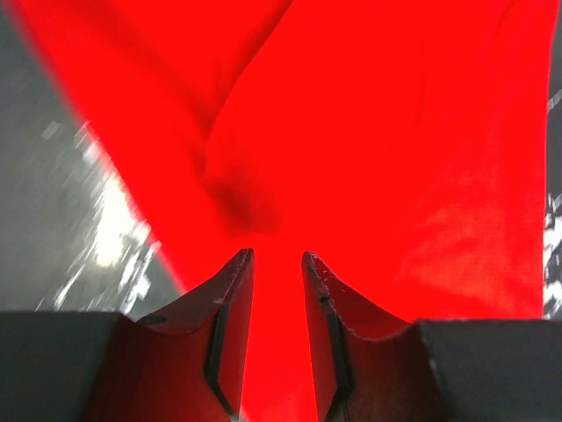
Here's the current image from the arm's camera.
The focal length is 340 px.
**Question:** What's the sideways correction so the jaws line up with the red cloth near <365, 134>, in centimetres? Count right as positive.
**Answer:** +4

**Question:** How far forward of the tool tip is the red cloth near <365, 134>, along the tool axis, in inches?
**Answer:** 2

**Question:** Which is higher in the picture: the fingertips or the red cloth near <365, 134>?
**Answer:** the red cloth near <365, 134>

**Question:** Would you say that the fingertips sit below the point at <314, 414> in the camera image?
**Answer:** no

